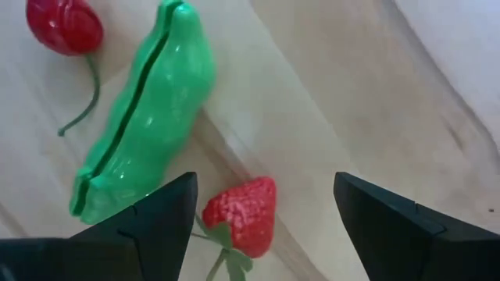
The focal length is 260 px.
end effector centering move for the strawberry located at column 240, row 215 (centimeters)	1.4 left / 1.3 down
